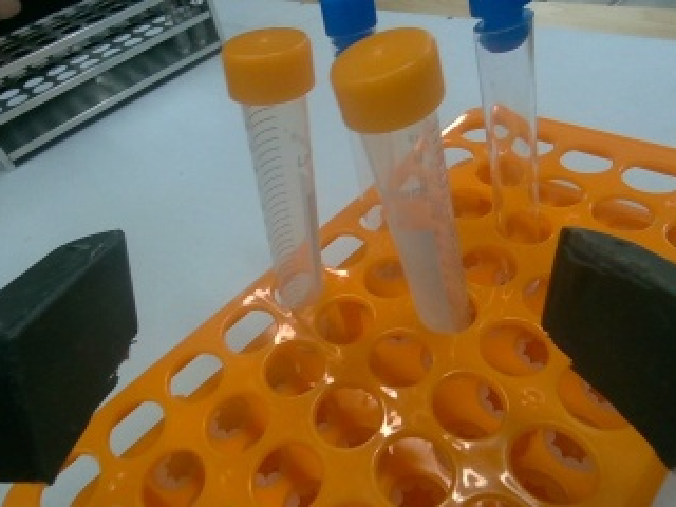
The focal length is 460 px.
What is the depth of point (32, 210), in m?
0.336
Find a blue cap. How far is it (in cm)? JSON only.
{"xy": [341, 22], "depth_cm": 13.1}
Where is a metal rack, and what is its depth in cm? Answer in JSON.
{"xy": [28, 85], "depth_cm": 38.9}
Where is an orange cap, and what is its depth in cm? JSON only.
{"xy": [385, 70], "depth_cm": 8.1}
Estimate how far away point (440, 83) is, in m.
0.086
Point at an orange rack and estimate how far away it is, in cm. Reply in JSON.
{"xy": [332, 406], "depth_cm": 13.2}
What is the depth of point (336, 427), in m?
0.130
